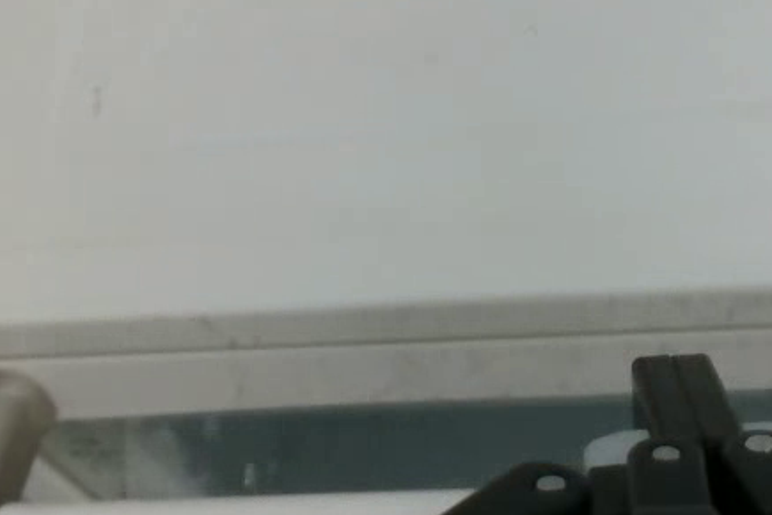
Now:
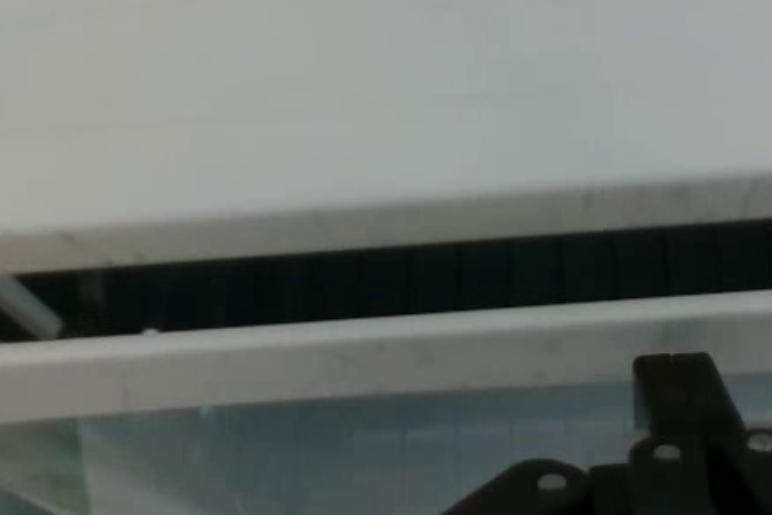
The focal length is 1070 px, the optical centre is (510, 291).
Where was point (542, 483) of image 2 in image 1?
on the gripper
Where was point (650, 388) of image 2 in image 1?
on the gripper
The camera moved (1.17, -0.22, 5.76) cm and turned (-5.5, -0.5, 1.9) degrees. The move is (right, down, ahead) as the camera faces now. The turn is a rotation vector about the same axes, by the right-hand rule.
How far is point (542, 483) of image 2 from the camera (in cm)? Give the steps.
Match in image 1: it moves with the camera, so can't triangulate
Estimated depth ≈ 13.9 cm
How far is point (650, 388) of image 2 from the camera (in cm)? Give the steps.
Match in image 1: it moves with the camera, so can't triangulate
Estimated depth ≈ 17.2 cm
